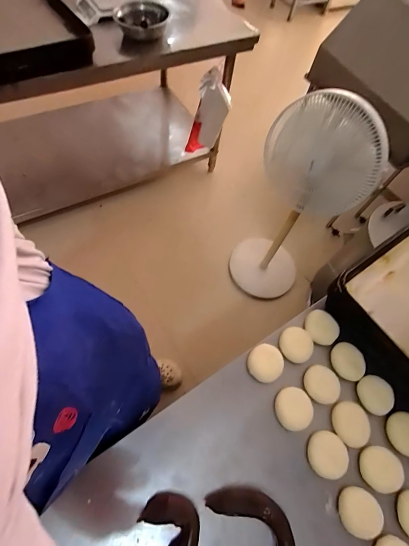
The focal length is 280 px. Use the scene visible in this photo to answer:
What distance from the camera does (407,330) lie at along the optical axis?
52.5cm

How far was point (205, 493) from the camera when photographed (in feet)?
1.378

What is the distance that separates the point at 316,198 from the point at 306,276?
0.544 meters

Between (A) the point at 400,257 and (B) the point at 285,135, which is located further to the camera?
(B) the point at 285,135

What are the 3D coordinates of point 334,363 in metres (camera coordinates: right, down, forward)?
(0.242, 0.169, 0.527)

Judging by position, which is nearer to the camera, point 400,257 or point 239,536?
point 239,536

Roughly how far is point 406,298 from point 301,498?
1.332 ft

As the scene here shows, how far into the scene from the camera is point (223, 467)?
1.460ft

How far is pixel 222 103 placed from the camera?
121.8 cm

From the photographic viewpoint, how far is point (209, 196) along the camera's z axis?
6.147ft

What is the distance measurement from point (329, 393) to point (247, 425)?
0.155 metres

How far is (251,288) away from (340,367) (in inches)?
35.85

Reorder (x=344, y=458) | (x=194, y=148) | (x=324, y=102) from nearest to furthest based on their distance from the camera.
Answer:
(x=344, y=458) → (x=324, y=102) → (x=194, y=148)

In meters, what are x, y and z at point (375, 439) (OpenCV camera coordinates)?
(0.287, 0.280, 0.476)

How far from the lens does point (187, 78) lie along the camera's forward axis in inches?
50.01

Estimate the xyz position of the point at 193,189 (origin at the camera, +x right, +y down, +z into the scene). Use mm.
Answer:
(-76, -554, 1883)

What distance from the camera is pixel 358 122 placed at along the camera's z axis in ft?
2.367

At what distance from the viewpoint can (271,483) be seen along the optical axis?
431mm

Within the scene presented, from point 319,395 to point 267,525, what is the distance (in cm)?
20.3

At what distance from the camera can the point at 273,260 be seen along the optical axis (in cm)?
140.9

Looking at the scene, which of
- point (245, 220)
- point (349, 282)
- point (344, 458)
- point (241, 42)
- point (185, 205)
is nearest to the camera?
point (344, 458)

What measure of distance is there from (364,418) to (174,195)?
1.695 m
